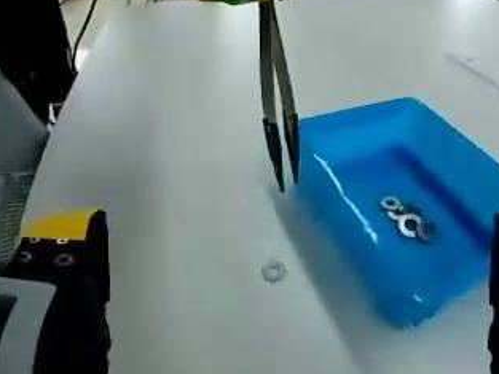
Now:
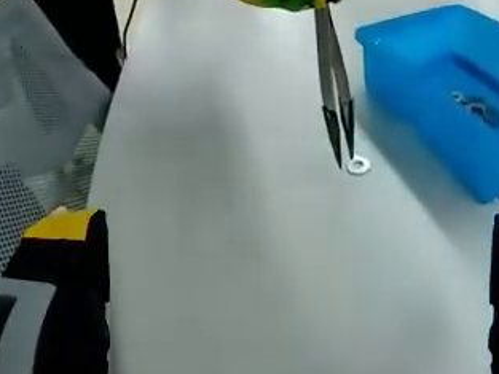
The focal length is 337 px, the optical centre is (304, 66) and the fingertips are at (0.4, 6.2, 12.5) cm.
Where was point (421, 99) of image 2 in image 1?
[350, 207]
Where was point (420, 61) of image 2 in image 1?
[360, 152]
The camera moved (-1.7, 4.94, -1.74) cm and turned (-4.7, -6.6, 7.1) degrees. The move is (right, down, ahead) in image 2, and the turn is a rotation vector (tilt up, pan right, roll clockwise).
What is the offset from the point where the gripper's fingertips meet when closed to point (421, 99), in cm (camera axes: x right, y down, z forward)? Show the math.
Same point in image 1: (350, 207)
Lens distortion: too large to triangulate
Depth by eye ≈ 20.8 cm
Right of the camera ≈ 7.6 cm
Down from the camera ≈ 2.1 cm
From the fingertips = (right, down, depth) - fingertips = (7.6, 2.1, 20.8) - (0.4, 6.2, 12.5) = (7.2, -4.1, 8.3) cm
Between the fingers? no
